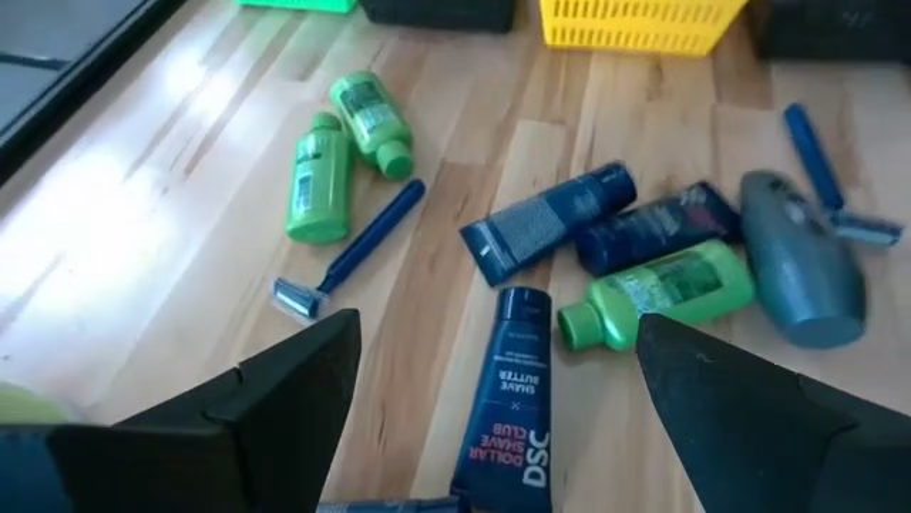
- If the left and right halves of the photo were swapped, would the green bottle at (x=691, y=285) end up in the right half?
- no
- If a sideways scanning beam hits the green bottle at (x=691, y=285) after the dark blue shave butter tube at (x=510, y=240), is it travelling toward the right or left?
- right
